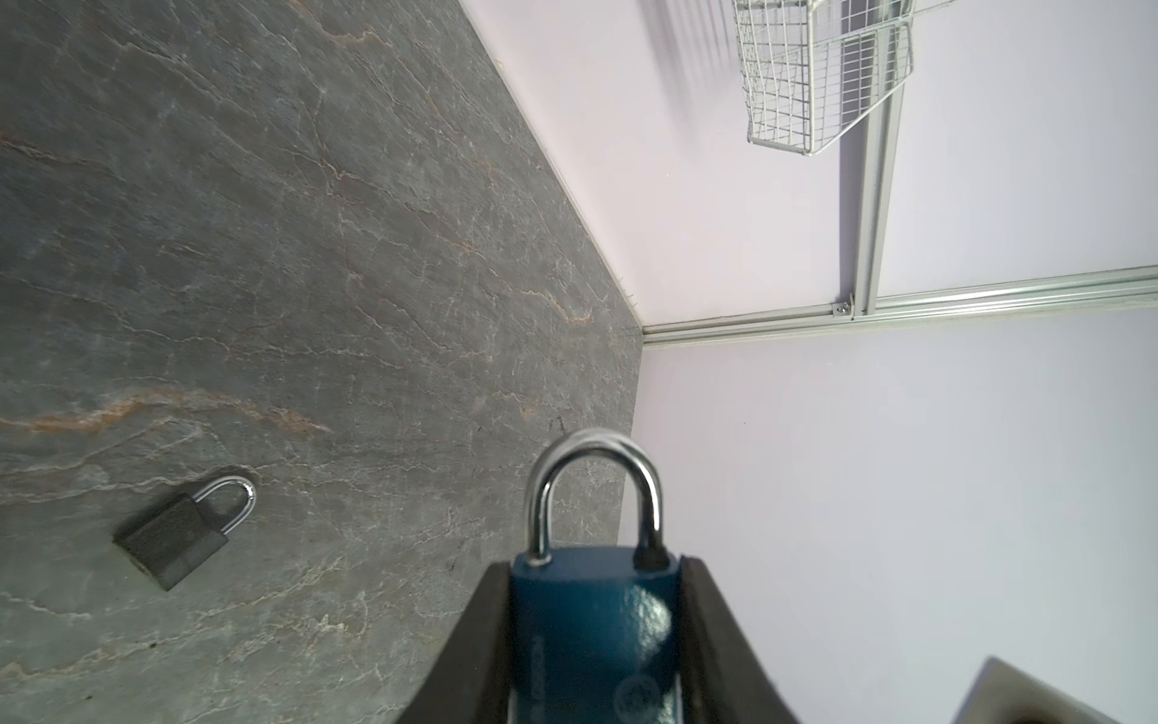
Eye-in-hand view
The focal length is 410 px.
> I'm about to grab the small black padlock located at (175, 541). How wide is it? Reply in plain English.
About 3.1cm, judging by the image.
> Report the depth value at the blue padlock located at (593, 599). Reply in plain English.
It's about 7.8cm away.
> The silver shackle located at (593, 441) or the small black padlock located at (175, 541): which one is farther away from the camera? Reply in plain English.
The small black padlock is further away.
> distance the small black padlock located at (175, 541) and the blue padlock located at (593, 599)
Reply in plain English.
The distance is about 23.3cm.
